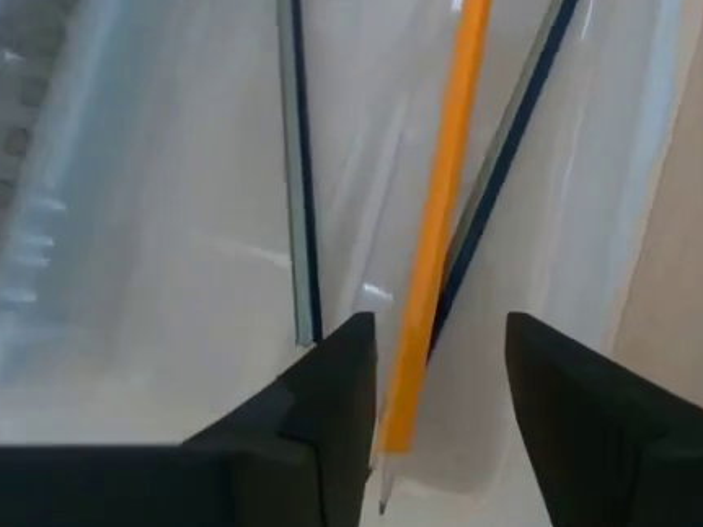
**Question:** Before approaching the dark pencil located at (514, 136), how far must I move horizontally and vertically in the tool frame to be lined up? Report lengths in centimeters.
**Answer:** To center the dark pencil located at (514, 136) on the tool axis, the gripper moves 2.3 cm right and 3.4 cm up.

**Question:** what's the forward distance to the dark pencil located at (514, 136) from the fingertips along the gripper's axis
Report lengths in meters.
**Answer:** The remaining forward travel before the fingers are even with the dark pencil located at (514, 136) is 0.052 m.

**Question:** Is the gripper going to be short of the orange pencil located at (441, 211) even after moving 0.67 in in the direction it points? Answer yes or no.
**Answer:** Yes

